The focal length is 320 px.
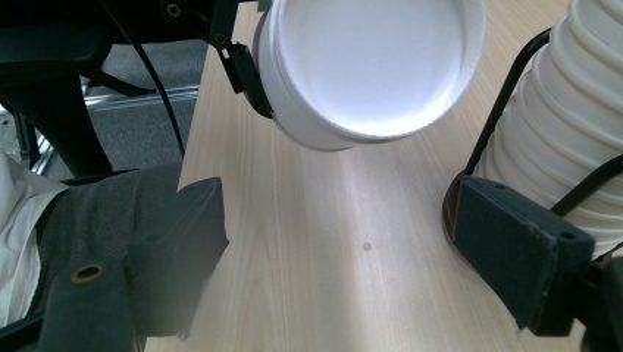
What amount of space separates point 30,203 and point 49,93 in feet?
0.50

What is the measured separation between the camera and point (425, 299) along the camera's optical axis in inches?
8.26

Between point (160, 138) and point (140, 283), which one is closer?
point (140, 283)

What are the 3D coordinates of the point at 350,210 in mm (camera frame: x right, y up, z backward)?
(31, -28, -253)

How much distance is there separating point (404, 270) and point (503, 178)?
0.09m

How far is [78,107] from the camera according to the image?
0.44 meters

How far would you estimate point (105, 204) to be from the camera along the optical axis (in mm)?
343

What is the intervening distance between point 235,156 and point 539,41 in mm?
234

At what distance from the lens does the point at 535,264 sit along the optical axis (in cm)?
6.5

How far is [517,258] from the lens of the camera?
7.0 cm

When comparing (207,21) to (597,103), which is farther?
(207,21)

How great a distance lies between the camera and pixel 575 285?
0.06 metres

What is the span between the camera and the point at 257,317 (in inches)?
8.18

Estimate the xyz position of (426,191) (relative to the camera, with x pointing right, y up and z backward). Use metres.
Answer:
(0.094, -0.013, -0.260)

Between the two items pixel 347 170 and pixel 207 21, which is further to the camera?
pixel 347 170

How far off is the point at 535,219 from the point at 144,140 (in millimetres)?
1403

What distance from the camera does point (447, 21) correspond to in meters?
0.10
